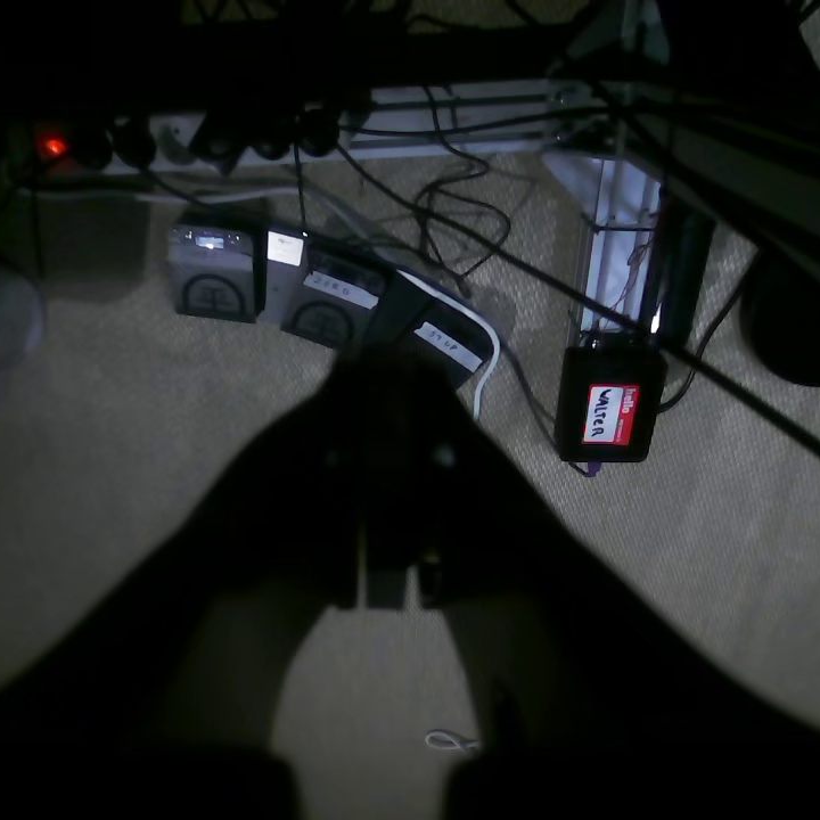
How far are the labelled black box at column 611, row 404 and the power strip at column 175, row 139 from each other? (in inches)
19.7 inches or so.
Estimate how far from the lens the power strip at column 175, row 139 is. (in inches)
Roughly 20.9 inches.
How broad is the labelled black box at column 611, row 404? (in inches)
Maybe 4.1 inches.
